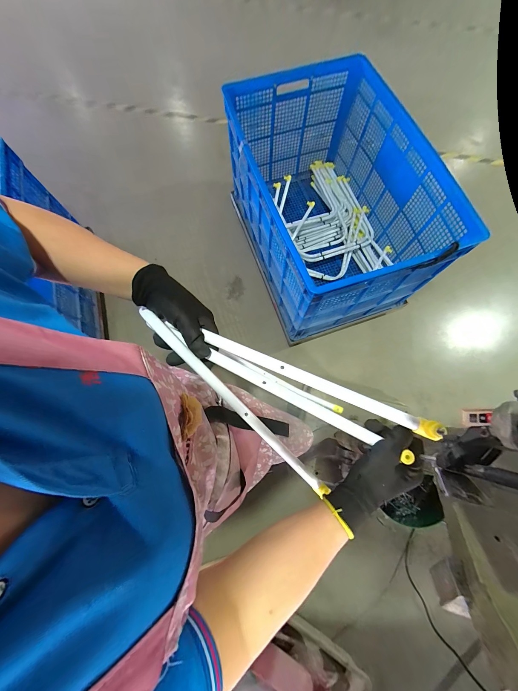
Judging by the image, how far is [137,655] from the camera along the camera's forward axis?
14.9 centimetres

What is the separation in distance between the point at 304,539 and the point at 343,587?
138.0 cm

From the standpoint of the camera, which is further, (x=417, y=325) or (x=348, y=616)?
(x=417, y=325)

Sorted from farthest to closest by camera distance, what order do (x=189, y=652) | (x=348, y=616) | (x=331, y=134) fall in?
(x=331, y=134), (x=348, y=616), (x=189, y=652)

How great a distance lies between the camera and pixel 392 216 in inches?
51.79

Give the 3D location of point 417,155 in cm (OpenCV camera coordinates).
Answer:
(66.4, -79.5, 105.1)

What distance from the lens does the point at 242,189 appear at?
1341 millimetres

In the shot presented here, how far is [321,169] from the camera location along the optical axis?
159.8 centimetres

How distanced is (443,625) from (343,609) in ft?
1.427

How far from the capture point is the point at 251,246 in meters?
1.550

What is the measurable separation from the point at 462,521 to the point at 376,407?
0.516 feet

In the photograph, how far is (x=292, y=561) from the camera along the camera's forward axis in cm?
26.7

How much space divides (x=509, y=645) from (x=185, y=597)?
0.618 feet

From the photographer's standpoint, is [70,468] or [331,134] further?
[331,134]

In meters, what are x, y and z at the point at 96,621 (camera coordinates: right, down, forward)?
(-0.087, 0.148, 0.135)

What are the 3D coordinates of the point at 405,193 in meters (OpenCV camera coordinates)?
(0.698, -0.722, 1.193)

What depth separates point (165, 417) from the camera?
0.698ft

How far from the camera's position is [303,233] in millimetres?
1402

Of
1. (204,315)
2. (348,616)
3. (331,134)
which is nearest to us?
(204,315)

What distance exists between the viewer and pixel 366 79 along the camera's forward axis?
1.158 meters

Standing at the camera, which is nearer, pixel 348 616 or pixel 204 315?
pixel 204 315

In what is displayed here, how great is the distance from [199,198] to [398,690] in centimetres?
276.8

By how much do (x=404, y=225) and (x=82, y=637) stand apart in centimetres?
153.4
